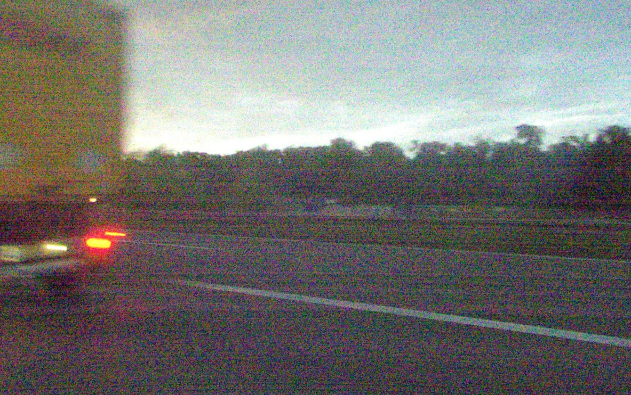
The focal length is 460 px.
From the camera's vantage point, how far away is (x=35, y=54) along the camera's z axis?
4.18m

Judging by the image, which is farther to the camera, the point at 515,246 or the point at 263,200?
the point at 263,200

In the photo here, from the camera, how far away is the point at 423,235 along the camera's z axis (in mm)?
13902

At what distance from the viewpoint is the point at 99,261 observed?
18.5ft

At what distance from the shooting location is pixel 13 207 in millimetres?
4873

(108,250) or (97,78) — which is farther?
(108,250)

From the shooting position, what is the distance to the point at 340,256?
34.3 feet

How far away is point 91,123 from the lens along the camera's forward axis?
4807 mm

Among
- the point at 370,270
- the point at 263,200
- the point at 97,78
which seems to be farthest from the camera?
the point at 263,200

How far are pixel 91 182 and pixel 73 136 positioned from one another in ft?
1.67

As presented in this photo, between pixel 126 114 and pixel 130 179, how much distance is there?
0.75m

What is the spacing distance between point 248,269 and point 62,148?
14.8 feet

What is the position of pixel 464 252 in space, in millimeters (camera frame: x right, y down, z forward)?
(3736, 1331, 12245)

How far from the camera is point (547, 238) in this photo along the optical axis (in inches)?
496

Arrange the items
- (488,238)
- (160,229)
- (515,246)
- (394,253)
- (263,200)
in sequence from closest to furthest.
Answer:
(394,253) < (515,246) < (488,238) < (160,229) < (263,200)

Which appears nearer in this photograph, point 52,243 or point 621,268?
point 52,243

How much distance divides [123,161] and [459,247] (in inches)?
384

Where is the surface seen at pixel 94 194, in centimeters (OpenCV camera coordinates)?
(-242, -2, 484)

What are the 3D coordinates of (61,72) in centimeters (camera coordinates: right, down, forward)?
(-260, -123, 447)

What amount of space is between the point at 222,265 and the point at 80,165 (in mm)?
4509

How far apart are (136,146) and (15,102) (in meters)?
1.53

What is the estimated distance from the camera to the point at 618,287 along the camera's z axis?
761 cm

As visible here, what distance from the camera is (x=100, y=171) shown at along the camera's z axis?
16.2 ft
